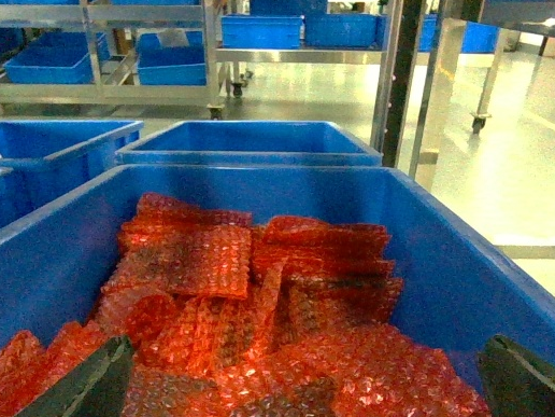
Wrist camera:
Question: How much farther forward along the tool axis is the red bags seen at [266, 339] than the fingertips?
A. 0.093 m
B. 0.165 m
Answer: B.

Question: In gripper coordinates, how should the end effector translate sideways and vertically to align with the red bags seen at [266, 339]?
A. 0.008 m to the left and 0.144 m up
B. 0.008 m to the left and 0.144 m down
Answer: B.

